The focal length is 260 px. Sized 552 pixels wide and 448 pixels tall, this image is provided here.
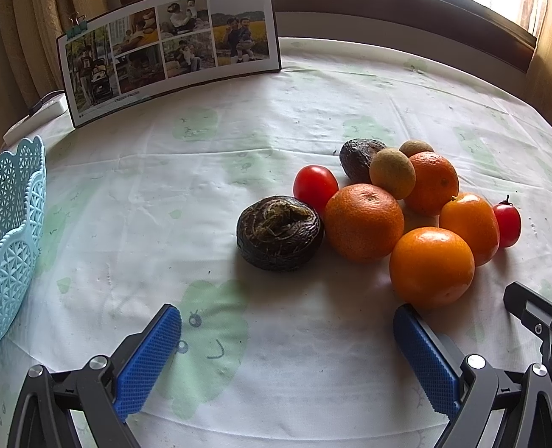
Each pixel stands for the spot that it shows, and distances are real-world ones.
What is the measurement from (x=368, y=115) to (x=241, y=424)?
0.254 metres

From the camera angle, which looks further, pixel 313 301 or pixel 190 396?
pixel 313 301

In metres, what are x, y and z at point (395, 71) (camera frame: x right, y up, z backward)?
(0.178, 0.235, -0.318)

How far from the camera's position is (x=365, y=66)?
12.62 inches

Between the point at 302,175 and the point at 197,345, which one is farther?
the point at 302,175

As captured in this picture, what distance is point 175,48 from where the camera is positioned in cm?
25.5

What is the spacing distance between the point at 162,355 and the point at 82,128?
1.079 feet

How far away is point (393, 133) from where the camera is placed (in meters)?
0.204

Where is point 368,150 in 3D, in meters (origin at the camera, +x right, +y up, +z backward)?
(0.057, 0.047, -0.153)

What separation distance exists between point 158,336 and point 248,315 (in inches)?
1.64

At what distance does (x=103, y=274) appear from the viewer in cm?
12.8

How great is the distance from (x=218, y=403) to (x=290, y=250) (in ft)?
0.245

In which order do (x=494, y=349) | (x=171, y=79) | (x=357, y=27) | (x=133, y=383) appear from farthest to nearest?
(x=357, y=27) > (x=171, y=79) > (x=494, y=349) > (x=133, y=383)

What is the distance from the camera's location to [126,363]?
0.067 meters

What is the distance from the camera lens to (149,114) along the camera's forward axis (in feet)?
0.821

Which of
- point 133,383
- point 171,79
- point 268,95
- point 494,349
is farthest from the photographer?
point 171,79

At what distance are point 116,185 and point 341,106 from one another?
0.705ft

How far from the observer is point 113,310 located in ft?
0.375

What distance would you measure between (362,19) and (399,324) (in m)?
0.725

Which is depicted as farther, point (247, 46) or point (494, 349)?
point (247, 46)

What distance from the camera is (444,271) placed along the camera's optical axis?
0.090 metres

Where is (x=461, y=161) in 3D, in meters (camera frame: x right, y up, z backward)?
(0.162, 0.057, -0.182)

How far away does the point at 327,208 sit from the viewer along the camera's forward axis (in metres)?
0.121
